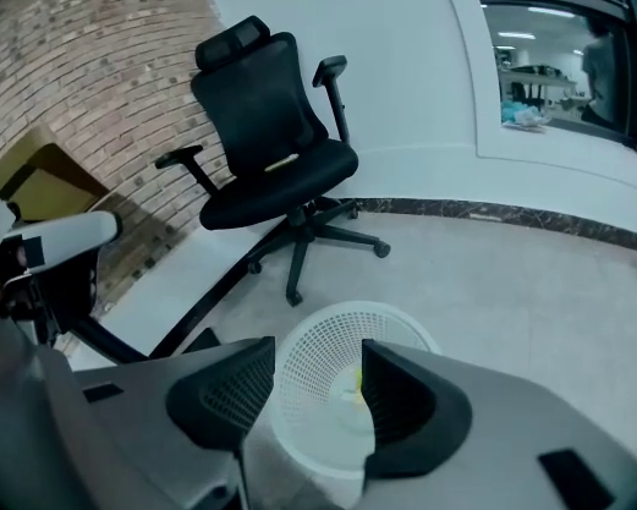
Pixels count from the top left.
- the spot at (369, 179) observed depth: 88.7 cm
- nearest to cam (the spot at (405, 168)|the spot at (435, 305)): the spot at (435, 305)
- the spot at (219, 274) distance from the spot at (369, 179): 91.0 cm
